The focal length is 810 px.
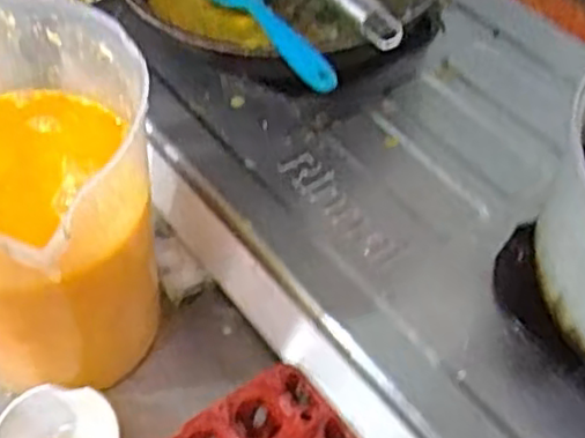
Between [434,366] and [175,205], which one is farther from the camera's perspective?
[175,205]

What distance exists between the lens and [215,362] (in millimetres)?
679

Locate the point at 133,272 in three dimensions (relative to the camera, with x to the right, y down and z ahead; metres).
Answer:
(-0.120, 0.040, 0.604)

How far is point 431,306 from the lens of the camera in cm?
58.8

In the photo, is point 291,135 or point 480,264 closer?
point 480,264

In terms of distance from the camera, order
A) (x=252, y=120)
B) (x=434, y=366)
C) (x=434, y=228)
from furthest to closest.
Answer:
1. (x=252, y=120)
2. (x=434, y=228)
3. (x=434, y=366)

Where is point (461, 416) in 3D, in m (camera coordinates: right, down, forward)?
(0.110, 0.130, 0.541)

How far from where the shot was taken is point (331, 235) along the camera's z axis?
633 mm

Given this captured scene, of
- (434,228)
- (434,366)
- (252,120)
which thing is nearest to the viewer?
(434,366)

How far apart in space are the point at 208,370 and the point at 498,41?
0.411m

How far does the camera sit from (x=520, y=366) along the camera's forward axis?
563 mm

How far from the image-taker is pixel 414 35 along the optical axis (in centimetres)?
76.8

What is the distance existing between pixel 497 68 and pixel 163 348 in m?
0.402

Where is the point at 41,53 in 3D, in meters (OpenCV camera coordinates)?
(-0.186, -0.122, 0.589)

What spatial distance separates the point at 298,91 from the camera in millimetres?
709

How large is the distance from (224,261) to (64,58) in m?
0.227

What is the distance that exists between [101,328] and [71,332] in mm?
29

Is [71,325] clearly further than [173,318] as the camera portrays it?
No

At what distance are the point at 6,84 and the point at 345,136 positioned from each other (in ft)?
0.904

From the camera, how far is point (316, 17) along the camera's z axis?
72.1 cm

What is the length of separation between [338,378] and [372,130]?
209mm

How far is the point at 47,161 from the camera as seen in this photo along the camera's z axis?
0.574 metres

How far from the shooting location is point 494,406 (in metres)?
0.546
